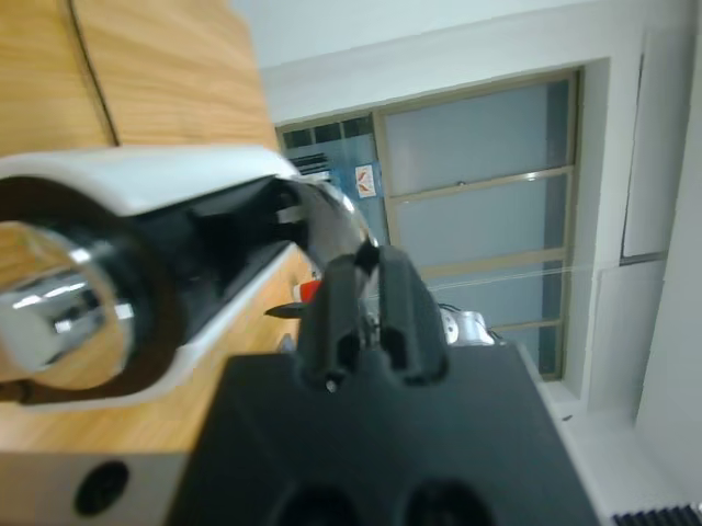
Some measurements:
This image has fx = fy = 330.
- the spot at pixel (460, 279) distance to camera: 2.58 m
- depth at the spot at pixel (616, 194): 1.98 m
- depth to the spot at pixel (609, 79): 1.75 m
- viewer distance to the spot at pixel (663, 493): 2.06 m
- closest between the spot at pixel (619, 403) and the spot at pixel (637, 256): the spot at pixel (637, 256)
